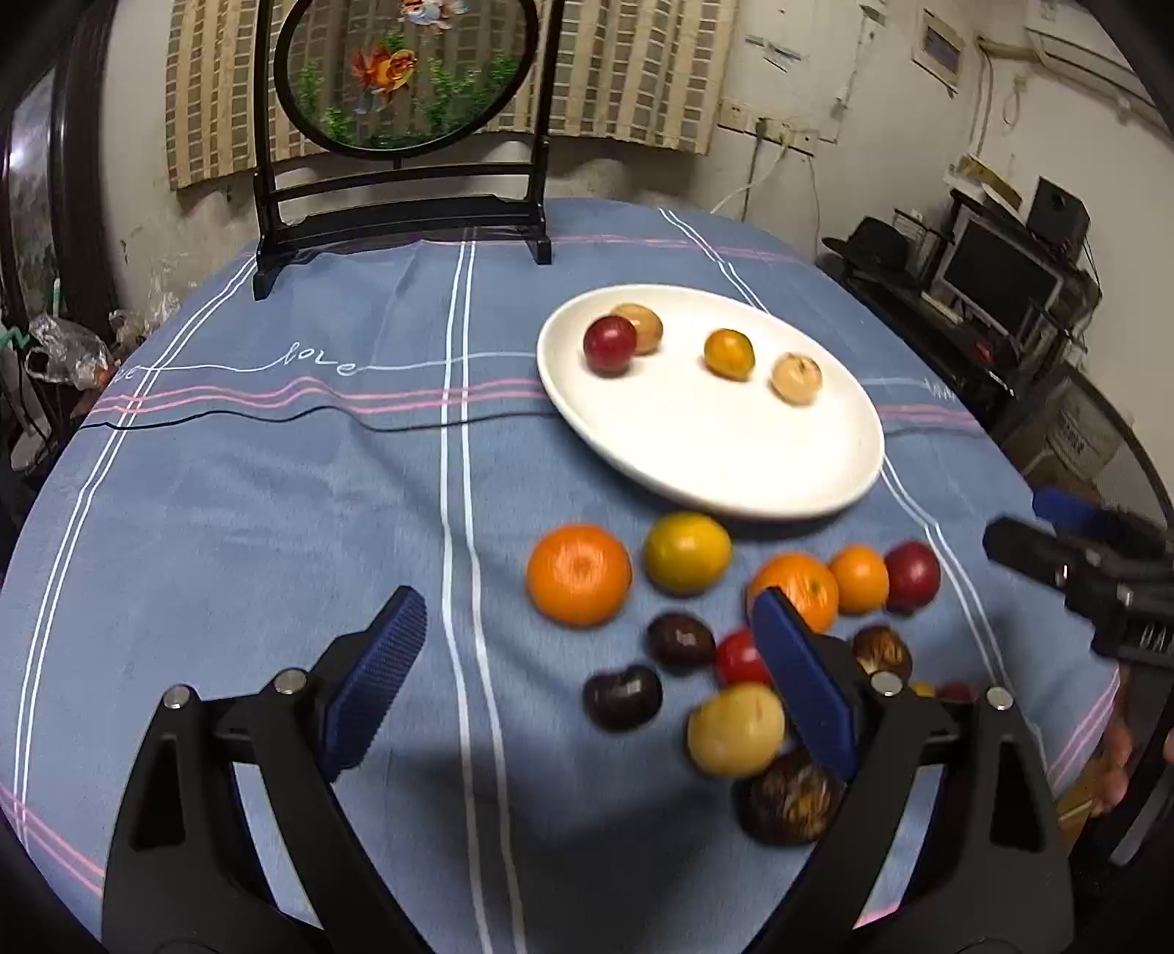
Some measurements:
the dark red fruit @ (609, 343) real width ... 4 centimeters
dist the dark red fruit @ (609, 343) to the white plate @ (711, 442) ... 9 centimeters
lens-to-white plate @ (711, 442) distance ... 29 centimeters
